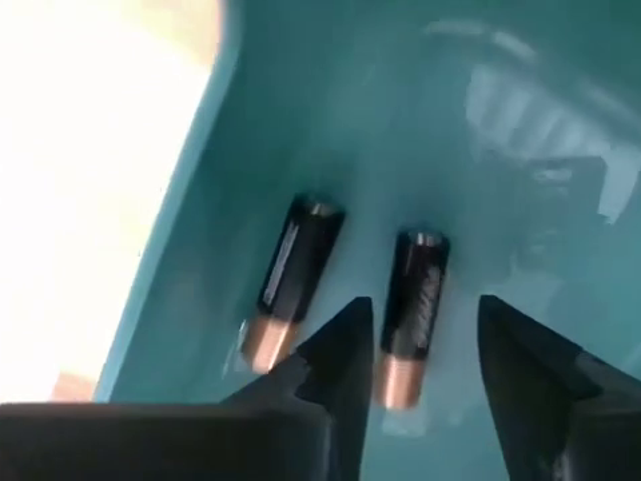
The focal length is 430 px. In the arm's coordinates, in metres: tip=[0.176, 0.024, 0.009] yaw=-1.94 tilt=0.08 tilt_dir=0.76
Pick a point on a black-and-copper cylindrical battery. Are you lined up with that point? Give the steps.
Black-and-copper cylindrical battery: pixel (421, 255)
Where the gripper would land: (422, 316)
Error right in the picture ≈ 0.000 m
Error up in the picture ≈ 0.015 m
Picture right, in the arm's axes = (cos(yaw), sin(yaw)) = (cos(-1.94), sin(-1.94)) = (-0.361, -0.933)
Picture up, in the arm's axes = (-sin(yaw), cos(yaw)) = (0.933, -0.361)
Move = error right × picture right + error up × picture up = 0.000 × (-0.361, -0.933) + 0.015 × (0.933, -0.361) = (0.014, -0.005) m
New position = tip + move = (0.176, 0.024) + (0.014, -0.005) = (0.190, 0.019) m
Distance to move = √(0.014² + (-0.005)²) = 0.015 m
Lined up (within 0.02 m)? 0.015 < 0.02, so yes
